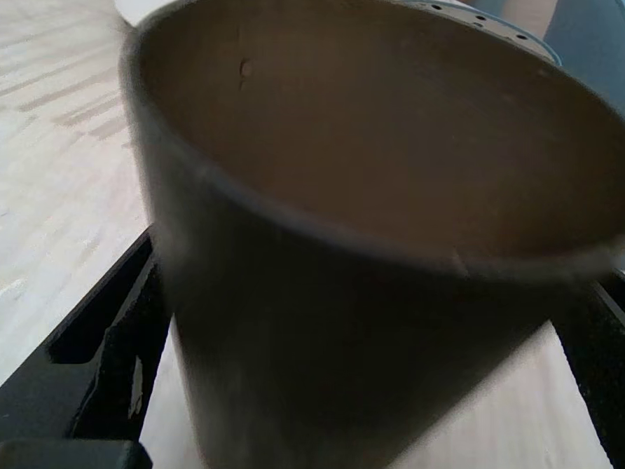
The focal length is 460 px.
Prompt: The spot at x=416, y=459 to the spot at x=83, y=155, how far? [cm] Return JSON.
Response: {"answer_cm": 22.9}

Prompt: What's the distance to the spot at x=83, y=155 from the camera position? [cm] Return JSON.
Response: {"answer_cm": 26.1}

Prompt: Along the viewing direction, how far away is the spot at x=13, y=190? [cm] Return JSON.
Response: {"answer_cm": 23.2}

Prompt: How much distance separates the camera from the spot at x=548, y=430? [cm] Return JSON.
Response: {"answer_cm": 17.3}

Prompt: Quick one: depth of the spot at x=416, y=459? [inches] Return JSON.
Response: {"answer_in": 6.2}

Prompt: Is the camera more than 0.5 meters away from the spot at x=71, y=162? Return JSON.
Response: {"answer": false}

